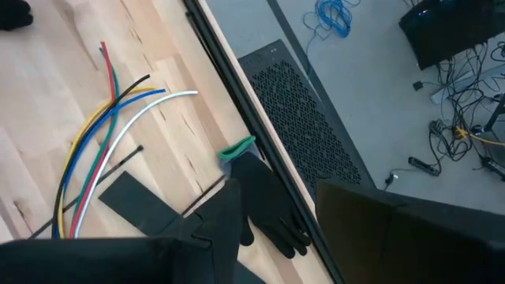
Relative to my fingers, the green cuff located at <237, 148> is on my left.
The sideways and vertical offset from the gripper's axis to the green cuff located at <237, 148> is 37 millimeters left and 102 millimeters down.
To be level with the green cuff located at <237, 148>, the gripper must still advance 296 millimeters.
